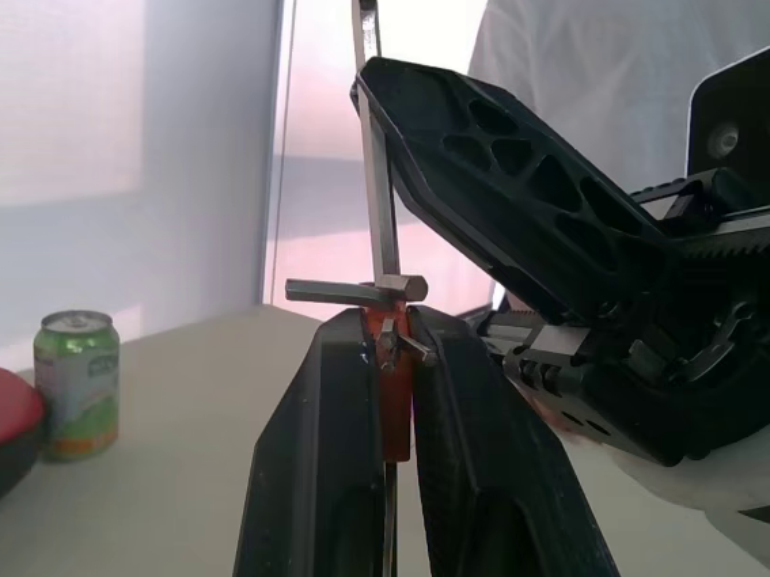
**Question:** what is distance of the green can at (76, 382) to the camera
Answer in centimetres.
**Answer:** 43.4cm

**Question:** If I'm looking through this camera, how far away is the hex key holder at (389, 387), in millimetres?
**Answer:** 86mm

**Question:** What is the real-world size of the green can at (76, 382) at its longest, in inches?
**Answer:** 4.9in

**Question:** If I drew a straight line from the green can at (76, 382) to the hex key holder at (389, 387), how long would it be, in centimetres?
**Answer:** 41.8cm

